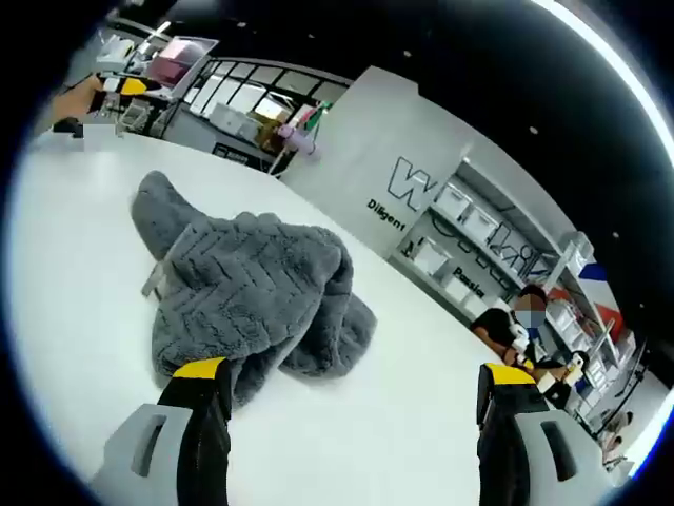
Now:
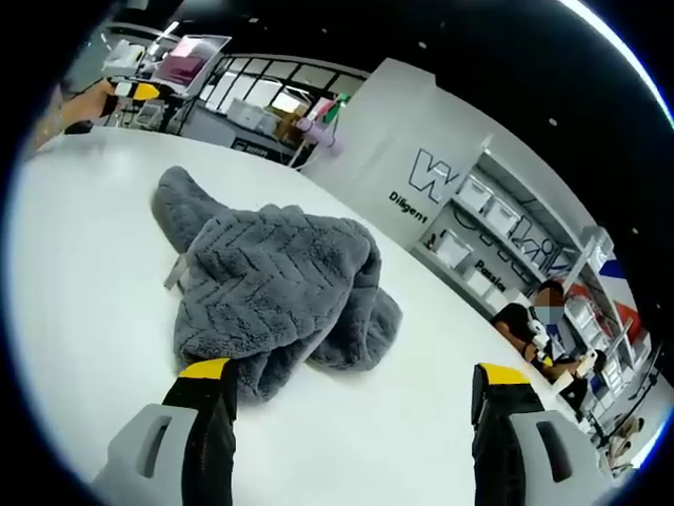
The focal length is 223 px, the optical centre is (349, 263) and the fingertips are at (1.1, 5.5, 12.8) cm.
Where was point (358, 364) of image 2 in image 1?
[331, 370]
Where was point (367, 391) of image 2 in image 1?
[341, 397]
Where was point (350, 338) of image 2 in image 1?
[321, 345]
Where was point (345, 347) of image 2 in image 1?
[317, 353]
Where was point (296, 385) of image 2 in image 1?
[270, 391]
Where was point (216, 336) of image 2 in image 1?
[193, 344]
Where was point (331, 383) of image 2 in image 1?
[305, 389]
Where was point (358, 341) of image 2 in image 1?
[330, 347]
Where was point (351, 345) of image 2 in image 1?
[322, 351]
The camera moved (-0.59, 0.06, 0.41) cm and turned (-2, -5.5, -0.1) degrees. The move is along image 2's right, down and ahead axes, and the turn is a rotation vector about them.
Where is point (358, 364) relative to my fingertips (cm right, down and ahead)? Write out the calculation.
In image 1: (331, 370)
Lens distortion: small
With the camera's turn undone = (331, 370) rotated by (2, 5.5, 0.1) degrees = (352, 360)
Shift in x = 352 - 358 = -6 px, too small to triangulate
Depth ≈ 18.6 cm
Right of the camera ≈ 0.8 cm
Down from the camera ≈ 9.1 cm
From the fingertips = (right, down, depth) - fingertips = (0.8, 9.1, 18.6) - (1.1, 5.5, 12.8) = (-0.3, 3.6, 5.8) cm
Between the fingers? no
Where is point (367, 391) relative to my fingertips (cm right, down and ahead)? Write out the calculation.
In image 1: (341, 397)
Lens distortion: too large to triangulate
Depth ≈ 18.2 cm
Right of the camera ≈ 1.6 cm
Down from the camera ≈ 11.9 cm
From the fingertips = (right, down, depth) - fingertips = (1.6, 11.9, 18.2) - (1.1, 5.5, 12.8) = (0.5, 6.4, 5.4) cm
Between the fingers? no
